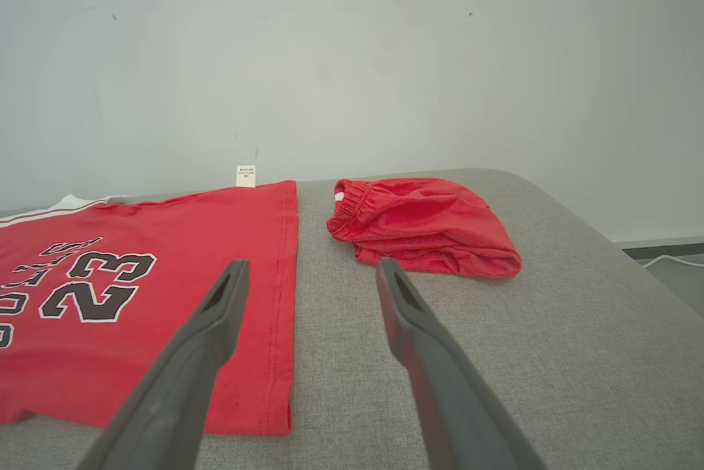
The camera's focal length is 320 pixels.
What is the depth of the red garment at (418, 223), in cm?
29.1
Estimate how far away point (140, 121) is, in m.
0.571
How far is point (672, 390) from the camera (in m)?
0.192
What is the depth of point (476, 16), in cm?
49.6
